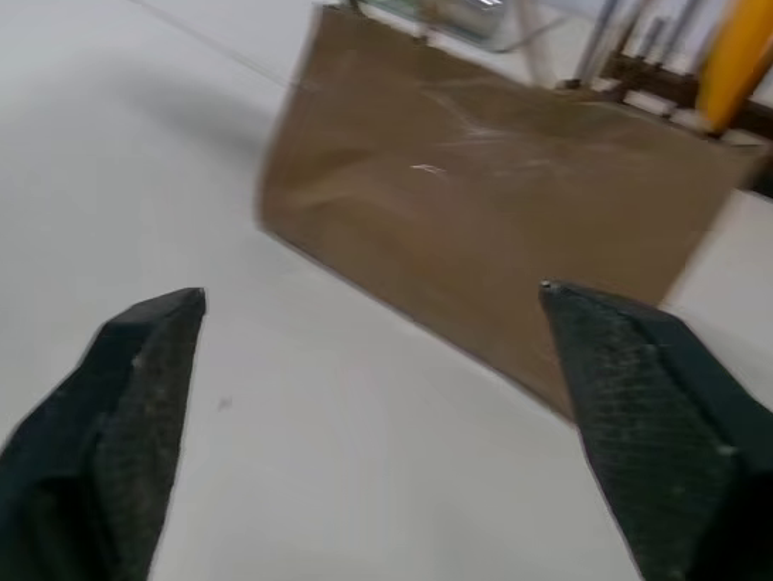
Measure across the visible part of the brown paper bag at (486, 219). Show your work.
True size ≈ 20.5 cm
Edge pixels: (274, 141), (669, 287)
Size in pixels = √((669 − 274)² + (287 − 141)²) = 421 px
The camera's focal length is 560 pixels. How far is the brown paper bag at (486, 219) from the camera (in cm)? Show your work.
Depth = focal length × true size / size in pixels = 560 × 20.5 / 421 = 27.3 cm
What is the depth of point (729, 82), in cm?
38.7
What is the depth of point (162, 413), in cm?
7.5
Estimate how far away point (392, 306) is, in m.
0.30
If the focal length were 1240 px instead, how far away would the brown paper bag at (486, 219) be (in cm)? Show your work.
Depth = focal length × true size / size in pixels = 1240 × 20.5 / 421 = 60.4 cm
